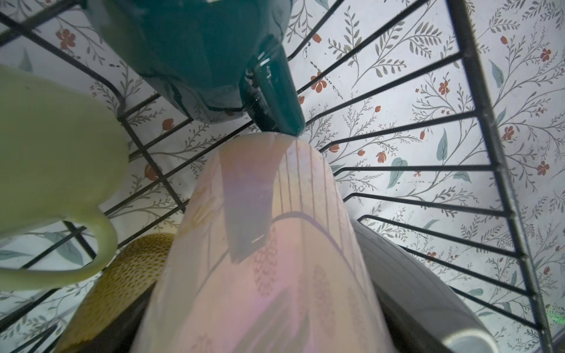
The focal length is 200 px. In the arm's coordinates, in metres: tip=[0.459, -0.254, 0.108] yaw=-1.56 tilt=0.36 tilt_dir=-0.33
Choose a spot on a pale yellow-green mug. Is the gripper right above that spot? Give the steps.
Pale yellow-green mug: pixel (51, 146)
Going straight down, the gripper lands at: (250, 215)
Gap right in the picture ≈ -0.095 m
Gap up in the picture ≈ 0.063 m
Picture right, in the arm's axes = (cos(yaw), sin(yaw)) = (cos(-1.56), sin(-1.56)) = (0.011, -1.000)
Picture up, in the arm's axes = (-sin(yaw), cos(yaw)) = (1.000, 0.011)
Move = gap right * picture right + gap up * picture up = -0.095 * (0.011, -1.000) + 0.063 * (1.000, 0.011) = (0.062, 0.096) m
Goal = tip + move = (0.459, -0.254) + (0.062, 0.096) = (0.521, -0.158) m
Length of the move = sqrt(0.062^2 + 0.096^2) = 0.114 m
Lined up (within 0.02 m)? 0.114 >= 0.02, so no
